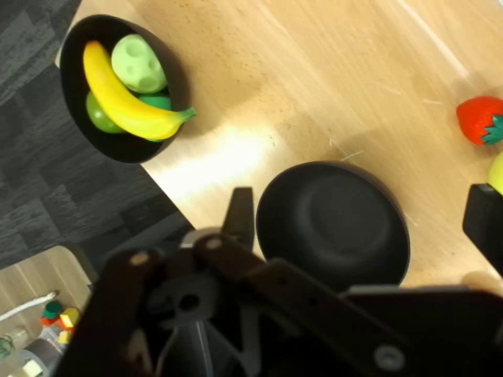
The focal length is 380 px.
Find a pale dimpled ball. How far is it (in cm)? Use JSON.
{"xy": [138, 63], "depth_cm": 43.3}
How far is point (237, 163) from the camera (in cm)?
49.1
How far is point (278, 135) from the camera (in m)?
0.455
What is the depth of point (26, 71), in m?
1.735
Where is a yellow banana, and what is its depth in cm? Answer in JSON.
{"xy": [118, 102], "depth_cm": 41.9}
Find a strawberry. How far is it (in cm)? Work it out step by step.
Location: (475, 120)
Endpoints: (484, 96), (484, 145)
Size in the image = 145 - 96 = 49 px
Actual size ≈ 4.2 cm
Depth = focal length · actual size / size in the image = 380 · 4.2 / 49 = 32.6 cm
